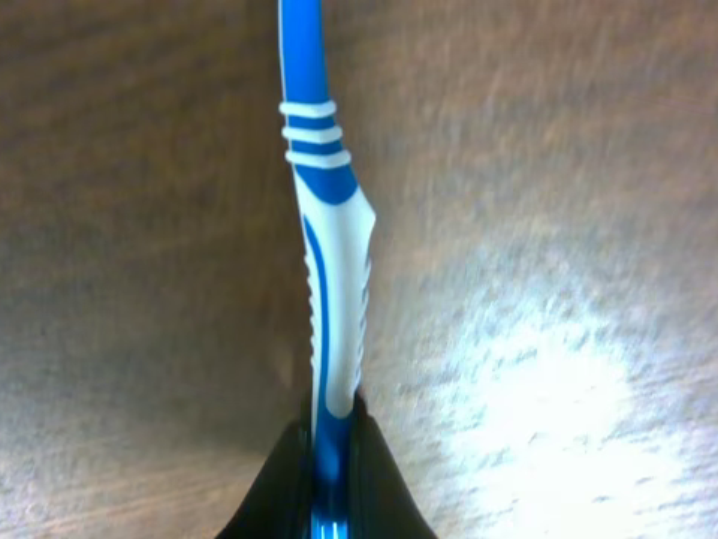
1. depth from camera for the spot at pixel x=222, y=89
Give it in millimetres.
75 mm or so.
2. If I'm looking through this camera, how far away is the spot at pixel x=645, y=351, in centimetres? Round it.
10 cm.
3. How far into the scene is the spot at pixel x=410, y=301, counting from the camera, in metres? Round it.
0.09 m, roughly.
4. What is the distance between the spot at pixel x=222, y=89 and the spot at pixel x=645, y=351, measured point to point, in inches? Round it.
Just about 4 in.
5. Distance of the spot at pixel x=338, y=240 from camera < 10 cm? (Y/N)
Y.
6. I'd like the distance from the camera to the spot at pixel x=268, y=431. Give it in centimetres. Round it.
10 cm, roughly.
